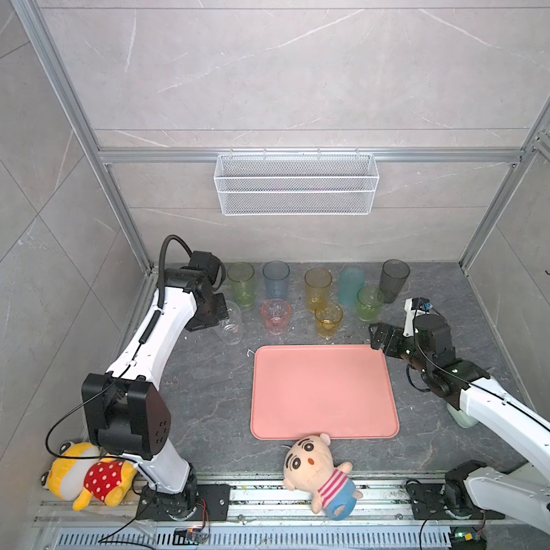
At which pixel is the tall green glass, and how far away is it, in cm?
(244, 290), 106.7 cm
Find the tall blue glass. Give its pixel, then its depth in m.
(276, 273), 1.023 m
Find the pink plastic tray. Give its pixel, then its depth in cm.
(341, 391), 90.5 cm
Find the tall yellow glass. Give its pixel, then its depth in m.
(318, 285), 0.989 m
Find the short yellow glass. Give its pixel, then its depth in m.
(328, 319), 1.062 m
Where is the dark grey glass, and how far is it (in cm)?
(393, 277), 102.0 cm
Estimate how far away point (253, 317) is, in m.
1.08
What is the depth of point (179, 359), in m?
0.99
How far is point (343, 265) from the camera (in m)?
1.24
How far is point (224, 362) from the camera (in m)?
0.98
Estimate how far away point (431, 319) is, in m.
0.66
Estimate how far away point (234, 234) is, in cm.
117.3
